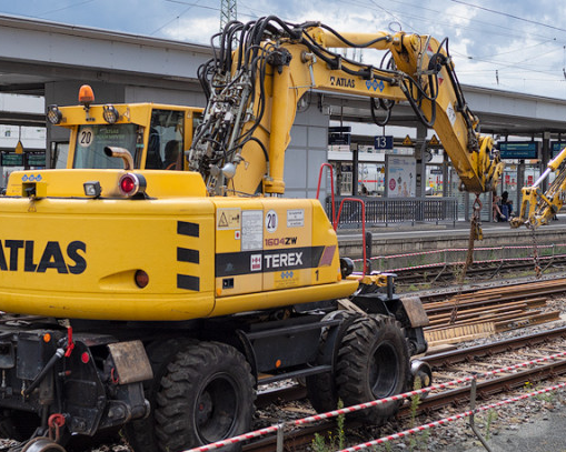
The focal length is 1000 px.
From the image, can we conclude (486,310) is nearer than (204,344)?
No

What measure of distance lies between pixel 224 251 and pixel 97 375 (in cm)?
131

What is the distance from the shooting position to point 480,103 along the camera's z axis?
116 feet

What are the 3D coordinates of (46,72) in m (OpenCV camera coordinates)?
(-6.01, -3.92, 26.02)

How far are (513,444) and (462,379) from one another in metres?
2.64

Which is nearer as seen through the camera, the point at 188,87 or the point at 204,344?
the point at 204,344

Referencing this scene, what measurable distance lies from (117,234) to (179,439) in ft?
5.34

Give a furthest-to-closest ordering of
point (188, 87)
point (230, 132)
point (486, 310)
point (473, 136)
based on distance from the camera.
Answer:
point (188, 87) > point (486, 310) > point (473, 136) > point (230, 132)

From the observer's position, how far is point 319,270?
8.92m

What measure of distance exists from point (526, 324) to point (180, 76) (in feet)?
43.3

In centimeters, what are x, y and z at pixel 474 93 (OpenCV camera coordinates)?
(667, -463, 3436)

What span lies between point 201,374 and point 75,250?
135cm

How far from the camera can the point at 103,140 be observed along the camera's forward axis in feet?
29.3

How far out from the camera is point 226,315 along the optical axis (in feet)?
27.9

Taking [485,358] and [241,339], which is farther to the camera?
[485,358]

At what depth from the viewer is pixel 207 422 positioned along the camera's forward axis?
8.18 m

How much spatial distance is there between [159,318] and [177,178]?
110 cm

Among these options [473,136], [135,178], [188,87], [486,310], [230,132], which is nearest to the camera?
[135,178]

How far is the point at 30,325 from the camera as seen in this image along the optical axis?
27.4 feet

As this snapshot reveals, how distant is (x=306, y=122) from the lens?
28.5 meters

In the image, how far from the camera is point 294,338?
356 inches

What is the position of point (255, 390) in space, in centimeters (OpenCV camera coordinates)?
(-23, 137, 838)

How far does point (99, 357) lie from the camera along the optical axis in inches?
296
